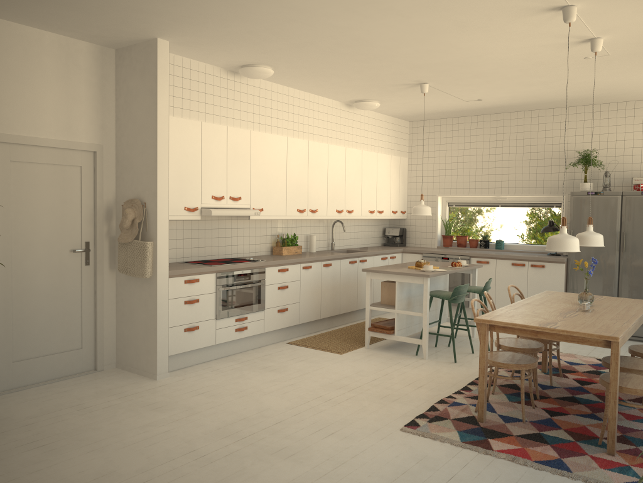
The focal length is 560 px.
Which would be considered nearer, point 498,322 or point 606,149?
point 498,322

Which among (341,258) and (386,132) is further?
(386,132)

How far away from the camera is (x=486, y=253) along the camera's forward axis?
7.51 meters

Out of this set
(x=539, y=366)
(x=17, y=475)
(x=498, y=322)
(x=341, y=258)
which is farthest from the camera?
(x=341, y=258)

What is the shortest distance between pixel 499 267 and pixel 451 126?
2318 millimetres

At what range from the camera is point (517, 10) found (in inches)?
154

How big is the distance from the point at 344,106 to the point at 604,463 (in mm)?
5271

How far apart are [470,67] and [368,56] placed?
3.50 feet

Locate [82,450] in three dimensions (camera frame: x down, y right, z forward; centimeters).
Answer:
(130, -145, 339)

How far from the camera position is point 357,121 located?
7.63 metres

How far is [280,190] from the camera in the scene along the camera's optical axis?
6.39m

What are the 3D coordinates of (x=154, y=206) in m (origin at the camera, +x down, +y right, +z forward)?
(-0.26, -1.42, 4.74)

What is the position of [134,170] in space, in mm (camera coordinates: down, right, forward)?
(-585, -1643, 4898)

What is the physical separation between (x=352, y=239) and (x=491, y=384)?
3.83m

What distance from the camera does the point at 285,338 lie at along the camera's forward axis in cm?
631

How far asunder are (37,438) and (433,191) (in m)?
6.45

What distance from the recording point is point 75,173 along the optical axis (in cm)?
481

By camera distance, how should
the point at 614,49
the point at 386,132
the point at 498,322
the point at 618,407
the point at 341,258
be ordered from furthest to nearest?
1. the point at 386,132
2. the point at 341,258
3. the point at 614,49
4. the point at 618,407
5. the point at 498,322

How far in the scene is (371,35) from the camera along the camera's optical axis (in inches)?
178

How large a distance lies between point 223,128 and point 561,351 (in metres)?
4.27

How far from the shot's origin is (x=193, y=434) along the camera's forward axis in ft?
12.0

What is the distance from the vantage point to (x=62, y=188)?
472cm
